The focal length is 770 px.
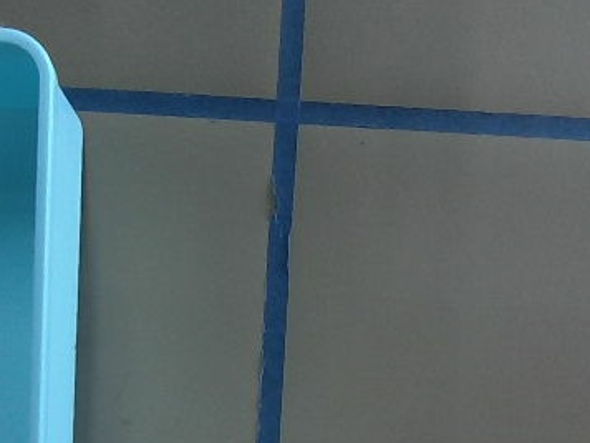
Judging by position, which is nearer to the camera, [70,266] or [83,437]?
[70,266]

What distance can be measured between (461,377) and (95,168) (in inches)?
7.38

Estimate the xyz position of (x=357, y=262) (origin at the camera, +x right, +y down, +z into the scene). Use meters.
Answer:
(0.028, 0.018, 0.343)

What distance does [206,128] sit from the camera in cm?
33.6

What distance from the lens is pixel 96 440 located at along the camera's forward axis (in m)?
0.333

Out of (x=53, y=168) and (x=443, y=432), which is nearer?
(x=53, y=168)

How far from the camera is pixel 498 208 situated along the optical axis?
13.70 inches

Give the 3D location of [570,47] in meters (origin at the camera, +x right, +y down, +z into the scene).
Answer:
(0.124, -0.078, 0.350)

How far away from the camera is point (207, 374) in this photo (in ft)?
1.107

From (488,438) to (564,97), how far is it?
0.517 feet

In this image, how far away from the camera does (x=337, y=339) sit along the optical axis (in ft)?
1.123

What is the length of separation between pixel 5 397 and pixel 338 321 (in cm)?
14.8

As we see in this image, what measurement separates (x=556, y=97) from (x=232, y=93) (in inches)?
5.72

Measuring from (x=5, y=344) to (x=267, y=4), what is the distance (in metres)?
0.187

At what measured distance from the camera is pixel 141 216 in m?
0.334

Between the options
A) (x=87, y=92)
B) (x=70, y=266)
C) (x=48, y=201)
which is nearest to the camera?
(x=48, y=201)

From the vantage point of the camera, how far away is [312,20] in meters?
0.340

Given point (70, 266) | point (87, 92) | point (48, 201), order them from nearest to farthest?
point (48, 201) < point (70, 266) < point (87, 92)

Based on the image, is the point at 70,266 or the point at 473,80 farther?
the point at 473,80

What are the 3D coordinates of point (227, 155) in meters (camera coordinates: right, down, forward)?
(-0.030, -0.029, 0.337)

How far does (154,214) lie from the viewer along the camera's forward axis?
0.335 meters

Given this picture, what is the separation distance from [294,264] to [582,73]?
15.6 cm

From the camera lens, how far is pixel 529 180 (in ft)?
1.146
